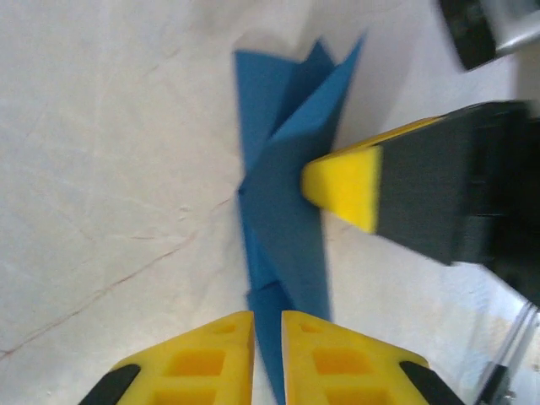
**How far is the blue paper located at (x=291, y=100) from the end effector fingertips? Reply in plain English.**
About 10cm from the blue paper.

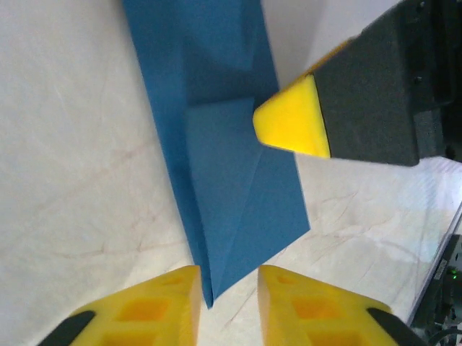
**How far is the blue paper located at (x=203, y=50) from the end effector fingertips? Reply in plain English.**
About 11cm from the blue paper located at (x=203, y=50).

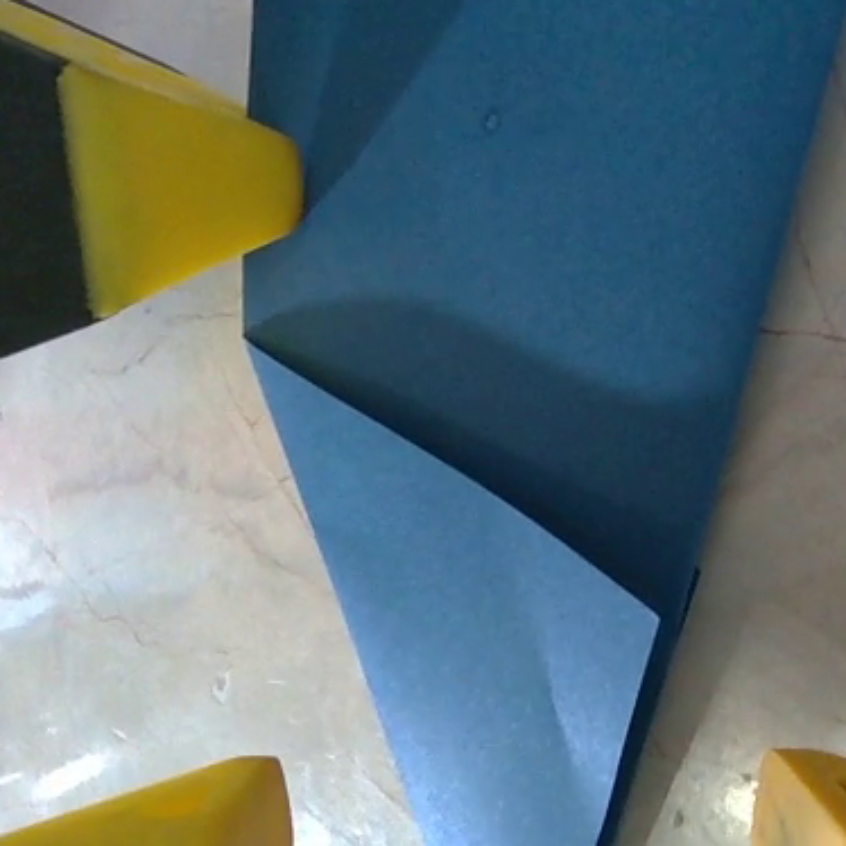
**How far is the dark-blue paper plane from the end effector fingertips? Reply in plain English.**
About 9cm from the dark-blue paper plane.

